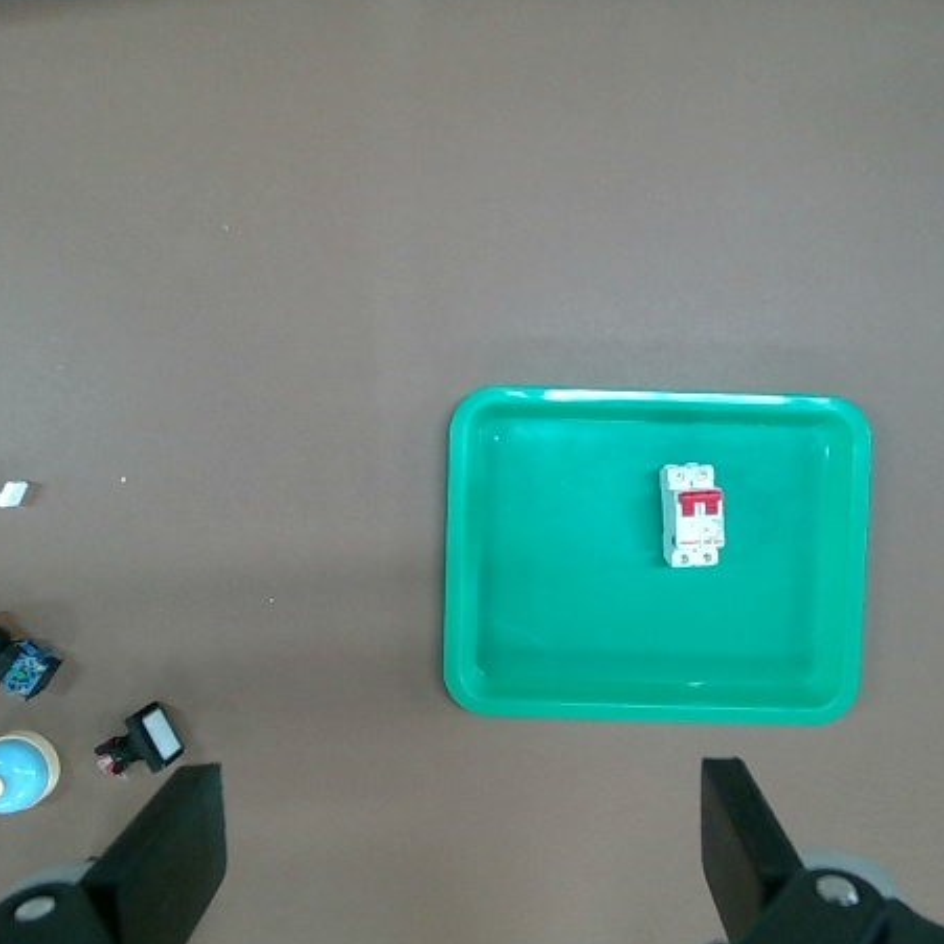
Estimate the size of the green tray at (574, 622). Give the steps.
Real size ≈ 33.0 cm
Edges: (446, 550), (863, 562)
Size in the image = √((863 − 446)² + (562 − 550)²) = 417 px
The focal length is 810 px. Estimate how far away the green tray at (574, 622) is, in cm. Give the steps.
Depth = focal length × real size ÷ size in the image = 810 × 33.0 ÷ 417 = 64.1 cm
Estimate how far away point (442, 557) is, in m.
0.670
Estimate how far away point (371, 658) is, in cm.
67.6
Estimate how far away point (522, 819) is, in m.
0.680
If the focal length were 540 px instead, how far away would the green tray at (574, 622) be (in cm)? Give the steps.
Depth = focal length × real size ÷ size in the image = 540 × 33.0 ÷ 417 = 42.7 cm
